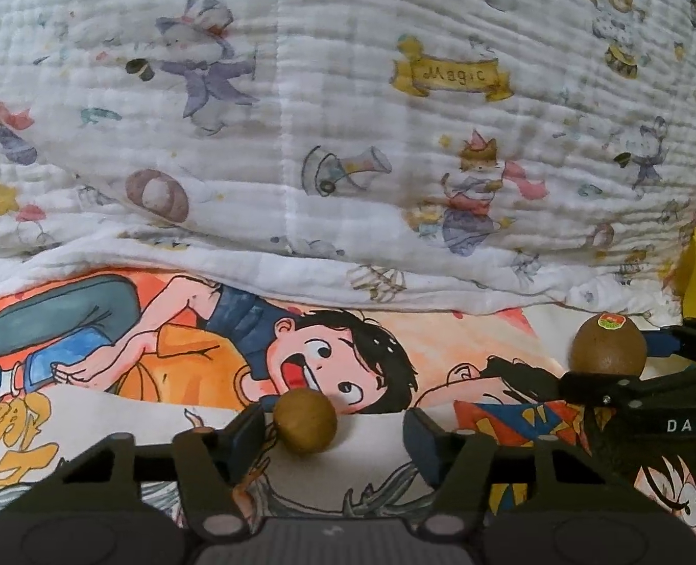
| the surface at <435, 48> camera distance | 16 centimeters |
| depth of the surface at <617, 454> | 16 centimeters |
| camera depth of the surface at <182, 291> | 20 centimeters |
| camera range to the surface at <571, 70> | 18 centimeters |
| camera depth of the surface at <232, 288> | 21 centimeters |
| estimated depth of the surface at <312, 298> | 22 centimeters |
